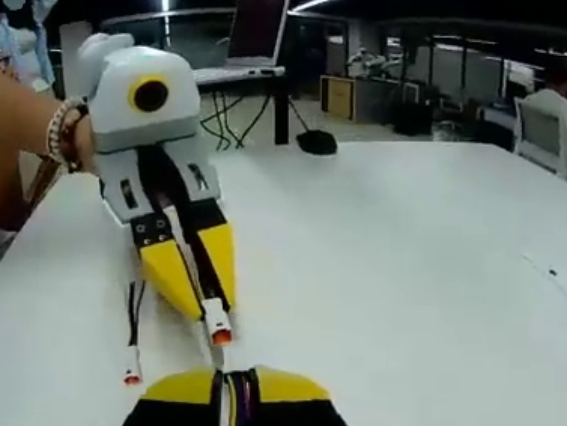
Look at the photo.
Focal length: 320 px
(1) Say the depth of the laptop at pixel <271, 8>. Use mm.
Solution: 538 mm, roughly.
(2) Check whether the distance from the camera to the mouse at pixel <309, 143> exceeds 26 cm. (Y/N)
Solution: Y
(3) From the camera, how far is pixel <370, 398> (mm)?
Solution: 158 mm, roughly.
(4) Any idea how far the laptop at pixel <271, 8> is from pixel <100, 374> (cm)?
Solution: Somewhere around 64.6 cm.
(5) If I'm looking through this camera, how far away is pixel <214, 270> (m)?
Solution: 0.174 m, roughly.
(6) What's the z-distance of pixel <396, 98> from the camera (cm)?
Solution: It's 474.9 cm away.
